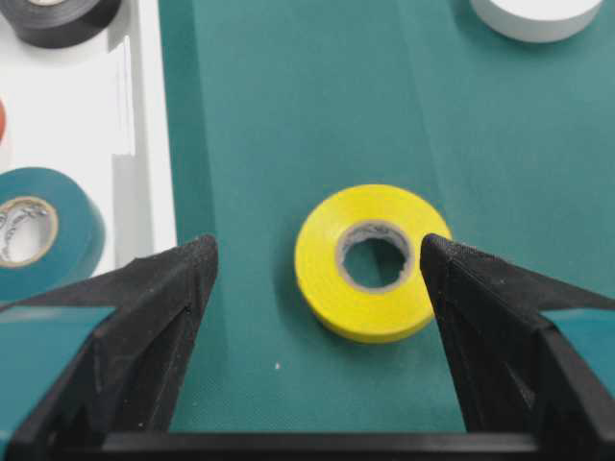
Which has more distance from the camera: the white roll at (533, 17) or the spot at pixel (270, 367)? white roll at (533, 17)
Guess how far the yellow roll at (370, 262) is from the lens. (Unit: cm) 30.1
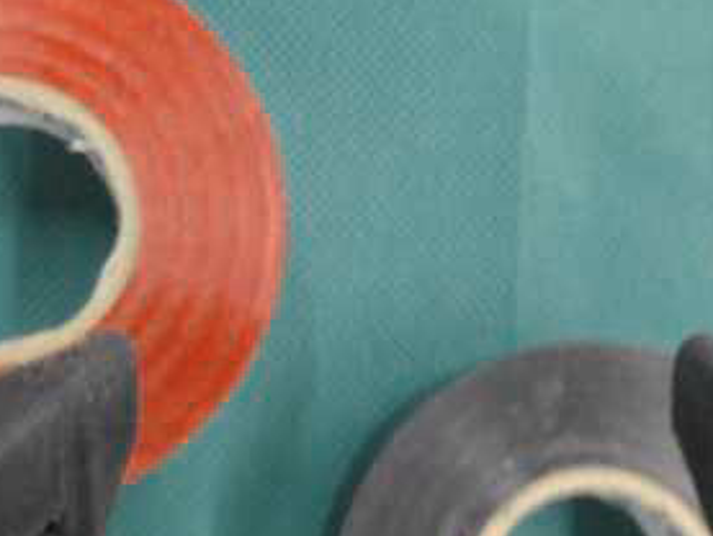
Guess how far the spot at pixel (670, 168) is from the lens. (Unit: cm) 23.9
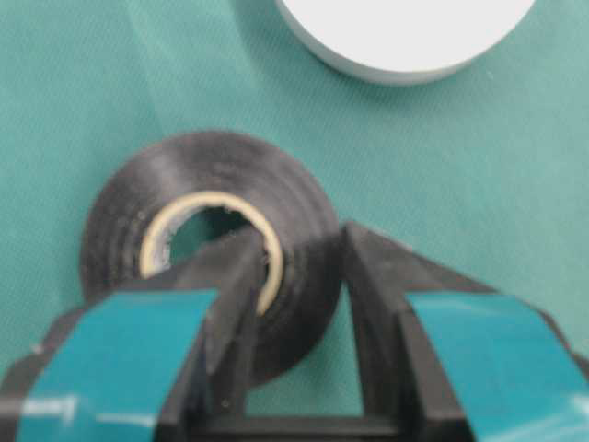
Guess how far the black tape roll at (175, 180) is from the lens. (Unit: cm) 15.8
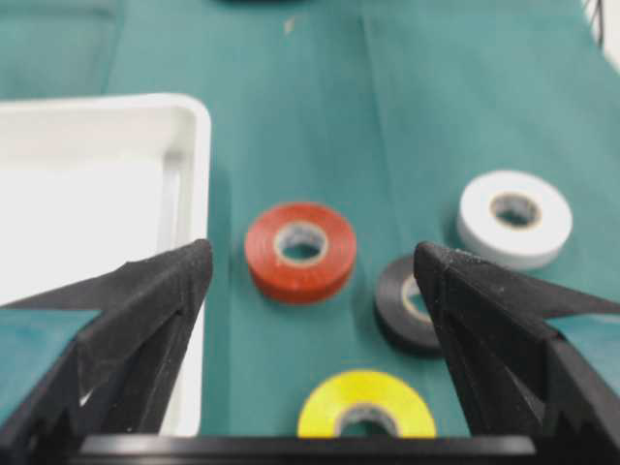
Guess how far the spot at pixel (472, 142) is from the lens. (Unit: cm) 50.5
